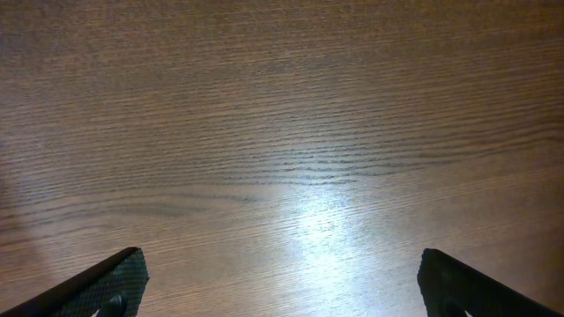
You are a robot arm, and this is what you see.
Does the camera see pixel <210, 131> from a shorter distance than pixel <315, 196>?

Yep.

Does the camera see pixel <365, 233> from a shorter distance than pixel <241, 56>?

Nope.

How far off is pixel <345, 75> from whoever took this picture? Tell me briefly.

Looks like 7.2 inches.

What distance separates pixel <264, 162> from the camera? Tell me briefly.

7.6 inches from the camera.

How much is the distance from pixel <237, 85> to pixel <315, 196>? Tell me briefly.

approx 3.9 inches

Calculate the distance from pixel <264, 162> to pixel <365, 233>. Tell me briefly.

~4.3 inches

